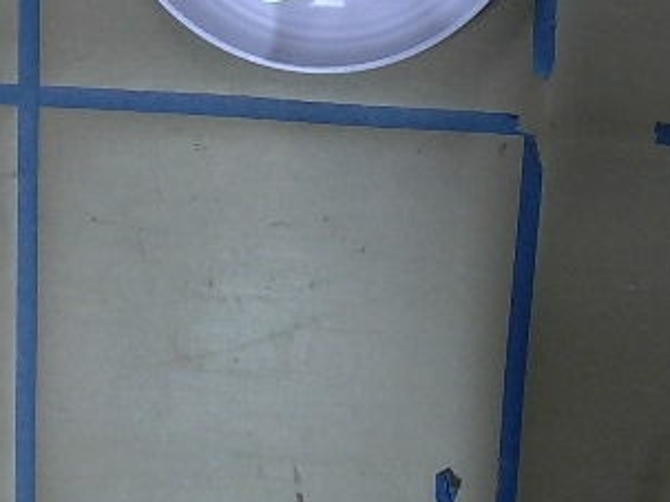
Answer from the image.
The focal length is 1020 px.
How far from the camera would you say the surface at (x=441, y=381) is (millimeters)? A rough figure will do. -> 500 millimetres
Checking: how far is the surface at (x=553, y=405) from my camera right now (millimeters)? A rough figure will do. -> 495 millimetres
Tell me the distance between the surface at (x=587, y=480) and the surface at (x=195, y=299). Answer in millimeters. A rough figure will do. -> 212 millimetres
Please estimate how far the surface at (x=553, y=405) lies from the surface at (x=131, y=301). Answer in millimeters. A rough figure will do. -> 212 millimetres
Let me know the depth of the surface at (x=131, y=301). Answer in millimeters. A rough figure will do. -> 510 millimetres
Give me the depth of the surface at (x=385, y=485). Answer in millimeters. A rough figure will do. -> 513 millimetres
